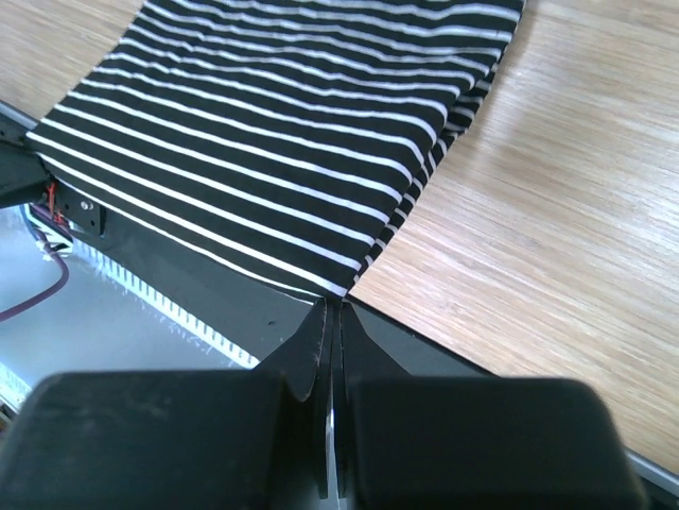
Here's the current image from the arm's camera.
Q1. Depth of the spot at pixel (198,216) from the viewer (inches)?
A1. It's about 6.6 in away.

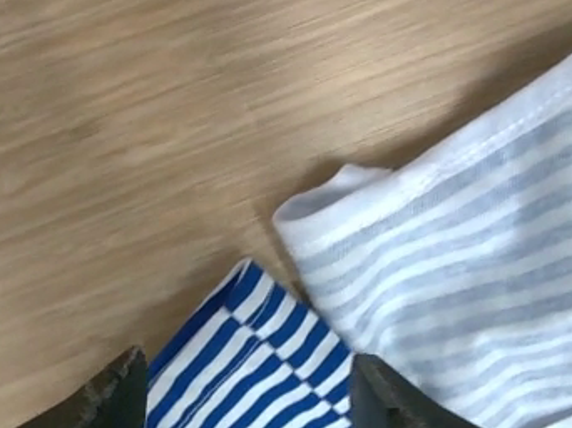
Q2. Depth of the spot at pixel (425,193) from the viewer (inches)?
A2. It's about 7.7 in away.

